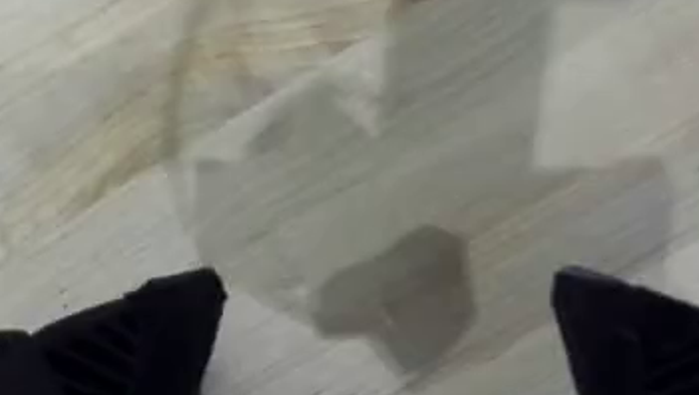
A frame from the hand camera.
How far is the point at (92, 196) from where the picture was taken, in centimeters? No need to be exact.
From the viewpoint of this photo, the point at (92, 196) is 30 centimeters away.
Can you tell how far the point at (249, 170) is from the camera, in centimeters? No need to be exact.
In camera coordinates, the point at (249, 170) has a depth of 29 centimeters.
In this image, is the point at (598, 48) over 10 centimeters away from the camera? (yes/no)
Yes
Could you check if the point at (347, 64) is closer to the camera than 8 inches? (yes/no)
No
